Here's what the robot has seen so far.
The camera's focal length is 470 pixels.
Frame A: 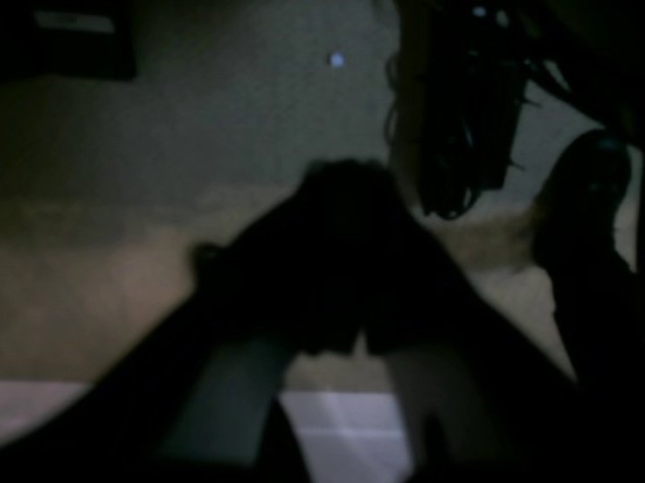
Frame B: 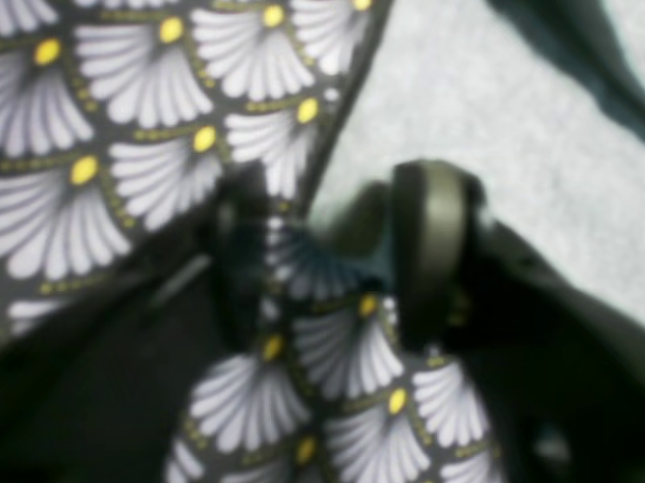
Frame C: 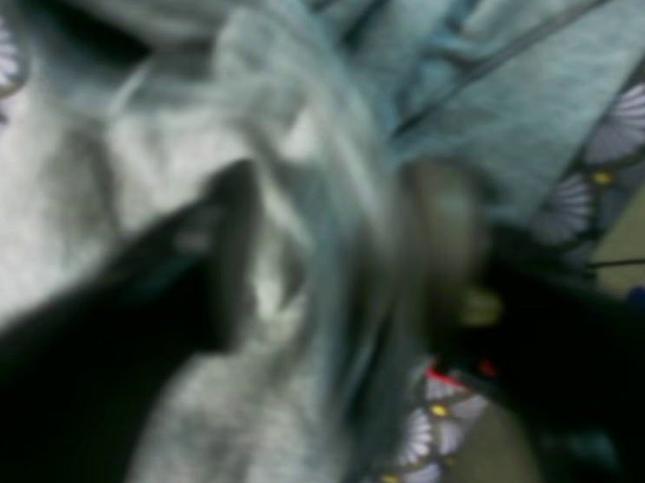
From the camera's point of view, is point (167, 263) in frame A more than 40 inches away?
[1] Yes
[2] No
2
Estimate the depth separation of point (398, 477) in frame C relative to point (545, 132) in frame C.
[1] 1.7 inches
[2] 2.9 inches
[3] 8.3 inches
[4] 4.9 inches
1
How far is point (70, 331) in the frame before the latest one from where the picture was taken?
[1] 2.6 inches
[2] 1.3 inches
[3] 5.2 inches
1
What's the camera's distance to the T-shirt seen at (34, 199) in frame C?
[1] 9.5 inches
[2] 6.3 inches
2
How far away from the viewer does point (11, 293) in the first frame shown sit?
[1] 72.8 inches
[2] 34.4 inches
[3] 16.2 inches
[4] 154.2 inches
2
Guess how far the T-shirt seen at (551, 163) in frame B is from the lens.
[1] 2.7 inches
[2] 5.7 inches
2
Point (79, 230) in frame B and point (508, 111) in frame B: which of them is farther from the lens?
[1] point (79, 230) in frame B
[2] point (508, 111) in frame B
2
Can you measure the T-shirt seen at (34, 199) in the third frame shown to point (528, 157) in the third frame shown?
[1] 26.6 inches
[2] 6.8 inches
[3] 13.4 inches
2
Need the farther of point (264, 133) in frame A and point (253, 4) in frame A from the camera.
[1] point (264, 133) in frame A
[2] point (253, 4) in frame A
1
